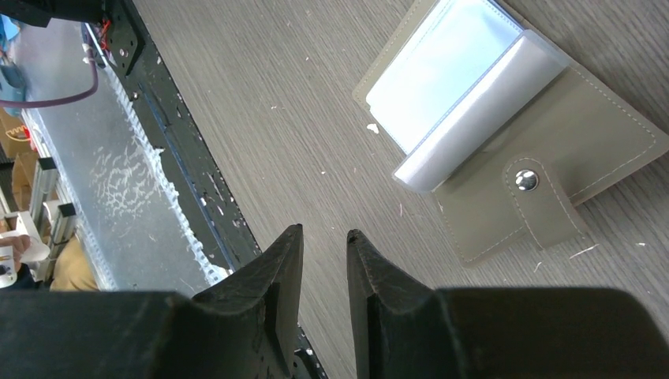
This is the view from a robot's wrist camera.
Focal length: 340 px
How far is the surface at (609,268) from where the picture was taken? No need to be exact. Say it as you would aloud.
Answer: One hundred eighty-seven millimetres
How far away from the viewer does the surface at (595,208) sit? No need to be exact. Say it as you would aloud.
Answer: One hundred eighty-five millimetres
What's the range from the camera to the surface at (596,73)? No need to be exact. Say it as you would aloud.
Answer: One hundred seventy-two millimetres
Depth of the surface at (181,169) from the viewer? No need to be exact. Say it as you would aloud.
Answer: Four hundred twenty-seven millimetres
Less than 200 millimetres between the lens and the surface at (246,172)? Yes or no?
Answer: No
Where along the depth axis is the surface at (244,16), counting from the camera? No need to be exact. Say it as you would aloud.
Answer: Three hundred eleven millimetres
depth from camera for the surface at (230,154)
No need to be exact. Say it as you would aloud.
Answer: Three hundred sixty-seven millimetres
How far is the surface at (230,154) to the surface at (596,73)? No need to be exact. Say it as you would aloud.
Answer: Three hundred twelve millimetres
